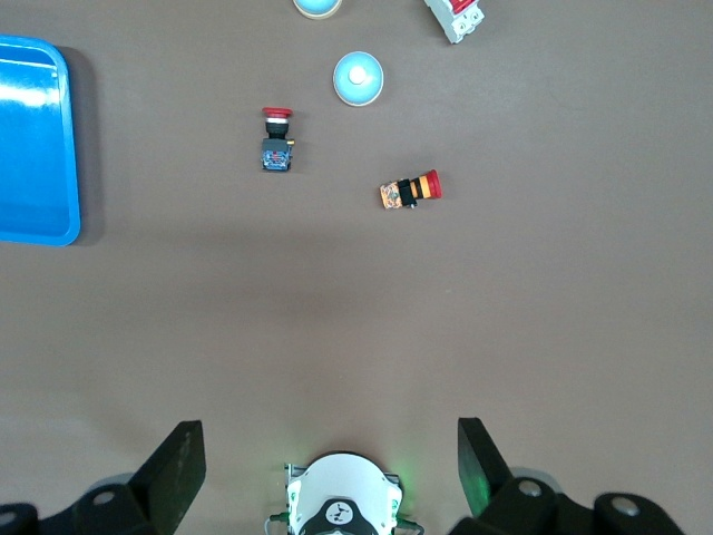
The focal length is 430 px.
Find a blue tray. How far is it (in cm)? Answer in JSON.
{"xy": [38, 164], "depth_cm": 59.6}
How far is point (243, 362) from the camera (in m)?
0.664
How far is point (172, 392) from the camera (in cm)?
68.4
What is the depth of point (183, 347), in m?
0.662
